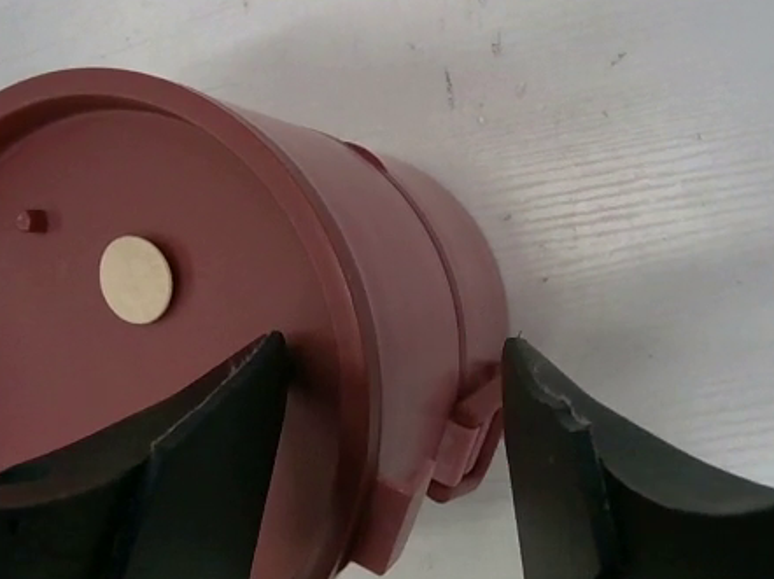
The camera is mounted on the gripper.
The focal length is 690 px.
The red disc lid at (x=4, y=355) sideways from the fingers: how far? Left by 10.0 centimetres
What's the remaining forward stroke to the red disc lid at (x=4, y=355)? 1.2 centimetres
